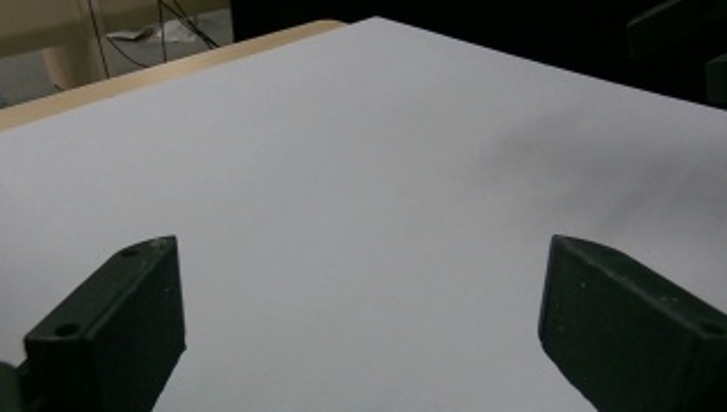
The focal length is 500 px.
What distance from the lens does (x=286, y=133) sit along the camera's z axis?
0.422 meters

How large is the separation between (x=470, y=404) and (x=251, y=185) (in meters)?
0.212

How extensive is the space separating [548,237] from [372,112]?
0.205 metres

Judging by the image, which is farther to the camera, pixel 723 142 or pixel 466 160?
pixel 723 142

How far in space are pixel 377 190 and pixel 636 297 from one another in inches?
11.23

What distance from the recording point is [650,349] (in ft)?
0.246

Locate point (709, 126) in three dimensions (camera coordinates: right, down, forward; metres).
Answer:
(0.314, -0.072, 0.479)

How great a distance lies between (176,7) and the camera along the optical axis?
1.767m

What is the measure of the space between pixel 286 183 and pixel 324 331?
0.139 meters

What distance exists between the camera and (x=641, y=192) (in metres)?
0.381

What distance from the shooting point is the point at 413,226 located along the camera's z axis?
1.079ft

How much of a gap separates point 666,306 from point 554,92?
49.2 centimetres

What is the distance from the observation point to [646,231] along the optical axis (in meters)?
0.342

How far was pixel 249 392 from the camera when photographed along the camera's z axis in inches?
8.69

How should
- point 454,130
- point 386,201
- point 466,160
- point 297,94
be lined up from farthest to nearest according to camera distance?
point 297,94 → point 454,130 → point 466,160 → point 386,201

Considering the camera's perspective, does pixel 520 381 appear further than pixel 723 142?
No

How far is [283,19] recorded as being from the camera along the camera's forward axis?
61.00 inches

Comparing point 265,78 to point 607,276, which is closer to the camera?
point 607,276

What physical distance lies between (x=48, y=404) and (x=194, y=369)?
0.178 metres

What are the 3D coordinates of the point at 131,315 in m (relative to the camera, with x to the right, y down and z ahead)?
(-0.036, 0.017, 0.073)

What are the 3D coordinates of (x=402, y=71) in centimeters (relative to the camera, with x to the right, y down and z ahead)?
(4.0, -14.5, 54.8)

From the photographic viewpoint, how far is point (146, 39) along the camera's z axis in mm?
2322

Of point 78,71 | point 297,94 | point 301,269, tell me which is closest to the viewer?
point 301,269
